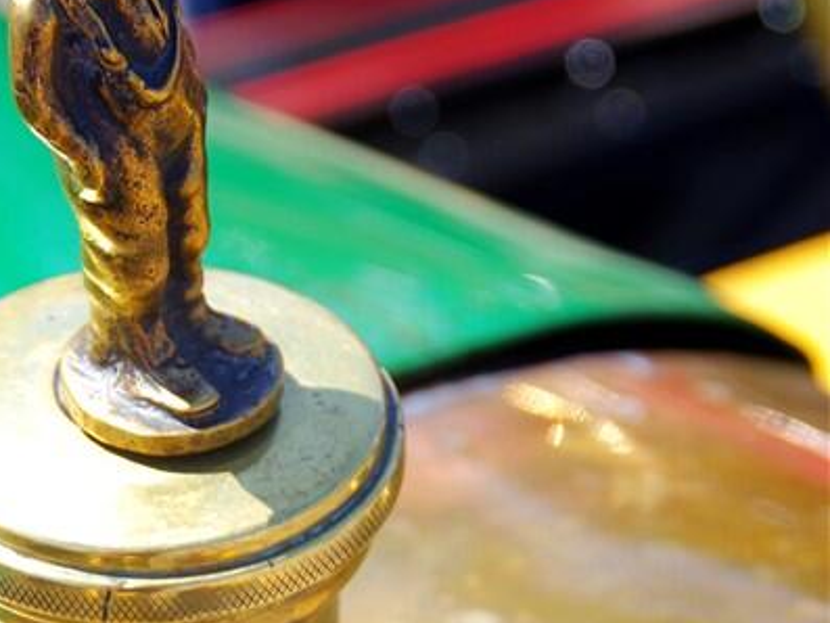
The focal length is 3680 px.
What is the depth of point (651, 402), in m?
0.736
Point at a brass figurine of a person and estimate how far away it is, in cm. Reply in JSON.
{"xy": [124, 132], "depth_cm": 48.7}
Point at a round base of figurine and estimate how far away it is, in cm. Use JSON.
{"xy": [174, 391], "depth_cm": 51.1}
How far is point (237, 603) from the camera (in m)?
0.503
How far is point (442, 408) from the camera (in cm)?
71.7
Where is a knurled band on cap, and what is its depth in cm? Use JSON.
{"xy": [168, 590], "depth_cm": 49.9}
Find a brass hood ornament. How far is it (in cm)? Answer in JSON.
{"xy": [210, 469], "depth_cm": 51.2}
